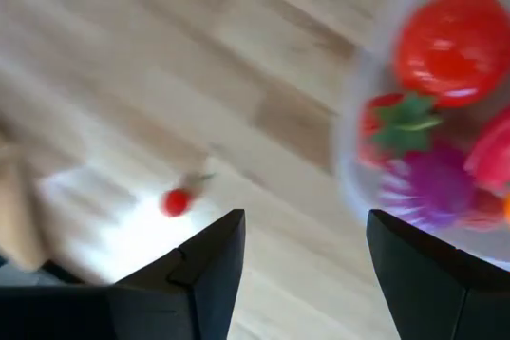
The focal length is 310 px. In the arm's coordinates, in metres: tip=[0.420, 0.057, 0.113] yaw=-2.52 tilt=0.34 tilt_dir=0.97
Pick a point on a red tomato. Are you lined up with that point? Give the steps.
Red tomato: pixel (453, 41)
Where the gripper would land: (354, 126)
Error right in the picture ≈ 0.043 m
Error up in the picture ≈ 0.057 m
Picture right, in the arm's axes = (cos(yaw), sin(yaw)) = (cos(-2.52), sin(-2.52)) = (-0.813, -0.582)
Picture up, in the arm's axes = (-sin(yaw), cos(yaw)) = (0.582, -0.813)
Move = error right · picture right + error up · picture up = 0.043 · (-0.813, -0.582) + 0.057 · (0.582, -0.813) = (-0.002, -0.071) m
Target = tip + move = (0.420, 0.057) + (-0.002, -0.071) = (0.418, -0.014) m
Distance to move = √((-0.002)² + (-0.071)²) = 0.071 m
Lined up (within 0.02 m)? 0.071 ≥ 0.02, so no
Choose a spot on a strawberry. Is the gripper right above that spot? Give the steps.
Strawberry: pixel (395, 122)
Where the gripper would land: (354, 126)
Error right in the picture ≈ 0.025 m
Error up in the picture ≈ 0.016 m
Picture right, in the arm's axes = (cos(yaw), sin(yaw)) = (cos(-2.52), sin(-2.52)) = (-0.813, -0.582)
Picture up, in the arm's axes = (-sin(yaw), cos(yaw)) = (0.582, -0.813)
Move = error right · picture right + error up · picture up = 0.025 · (-0.813, -0.582) + 0.016 · (0.582, -0.813) = (-0.011, -0.028) m
Target = tip + move = (0.420, 0.057) + (-0.011, -0.028) = (0.409, 0.029) m
Distance to move = √((-0.011)² + (-0.028)²) = 0.030 m
Lined up (within 0.02 m)? 0.030 ≥ 0.02, so no
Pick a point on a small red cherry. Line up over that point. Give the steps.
Small red cherry: pixel (176, 201)
Where the gripper would land: (354, 126)
Error right in the picture ≈ -0.142 m
Error up in the picture ≈ -0.075 m
Picture right, in the arm's axes = (cos(yaw), sin(yaw)) = (cos(-2.52), sin(-2.52)) = (-0.813, -0.582)
Picture up, in the arm's axes = (-sin(yaw), cos(yaw)) = (0.582, -0.813)
Move = error right · picture right + error up · picture up = -0.142 · (-0.813, -0.582) + (-0.075) · (0.582, -0.813) = (0.072, 0.144) m
Target = tip + move = (0.420, 0.057) + (0.072, 0.144) = (0.492, 0.201) m
Distance to move = √(0.072² + 0.144²) = 0.161 m
Already lined up (within 0.02 m)? 0.161 ≥ 0.02, so no
